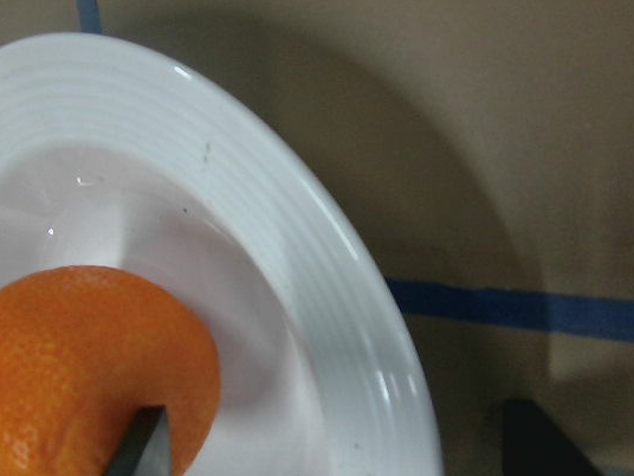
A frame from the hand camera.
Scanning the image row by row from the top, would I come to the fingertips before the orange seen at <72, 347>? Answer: no
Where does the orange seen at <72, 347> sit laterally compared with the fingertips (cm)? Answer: 6.7 cm left
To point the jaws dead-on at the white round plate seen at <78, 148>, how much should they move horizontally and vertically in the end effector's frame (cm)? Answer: 7.8 cm left, 7.7 cm up
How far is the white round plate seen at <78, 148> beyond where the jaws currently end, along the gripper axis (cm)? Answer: about 1.9 cm
